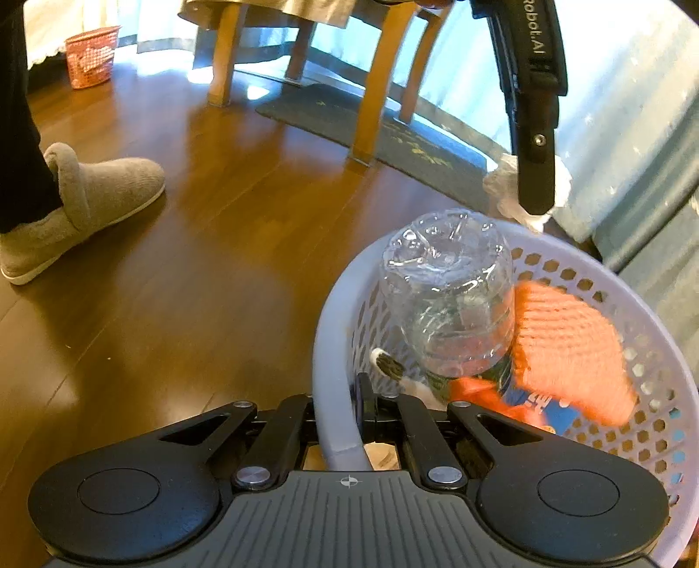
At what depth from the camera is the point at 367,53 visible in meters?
0.77

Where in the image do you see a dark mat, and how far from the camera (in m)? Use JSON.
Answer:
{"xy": [415, 153], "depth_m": 0.720}

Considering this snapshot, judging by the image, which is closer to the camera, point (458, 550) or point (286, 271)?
point (458, 550)

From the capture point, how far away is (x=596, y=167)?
0.62m

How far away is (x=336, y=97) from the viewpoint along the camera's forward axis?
2.783ft

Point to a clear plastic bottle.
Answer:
[446, 297]

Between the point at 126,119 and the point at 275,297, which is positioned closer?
the point at 275,297

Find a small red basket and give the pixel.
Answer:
(92, 57)

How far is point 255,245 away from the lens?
0.40 m

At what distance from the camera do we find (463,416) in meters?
0.08

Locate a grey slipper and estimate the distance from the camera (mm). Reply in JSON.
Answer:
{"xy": [79, 206], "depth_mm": 256}

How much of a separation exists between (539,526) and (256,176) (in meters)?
0.54

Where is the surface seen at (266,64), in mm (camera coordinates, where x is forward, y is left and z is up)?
(785, 226, 725)

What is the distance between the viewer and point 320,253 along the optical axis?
418 mm

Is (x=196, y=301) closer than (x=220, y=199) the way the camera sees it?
Yes

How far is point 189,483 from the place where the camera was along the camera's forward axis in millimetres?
51

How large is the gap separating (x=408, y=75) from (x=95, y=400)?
3.183 ft

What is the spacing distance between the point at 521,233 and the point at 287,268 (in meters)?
0.27

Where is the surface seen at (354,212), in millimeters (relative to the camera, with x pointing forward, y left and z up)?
(496, -20, 142)

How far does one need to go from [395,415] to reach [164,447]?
0.06m

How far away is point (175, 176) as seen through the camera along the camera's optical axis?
1.435 ft
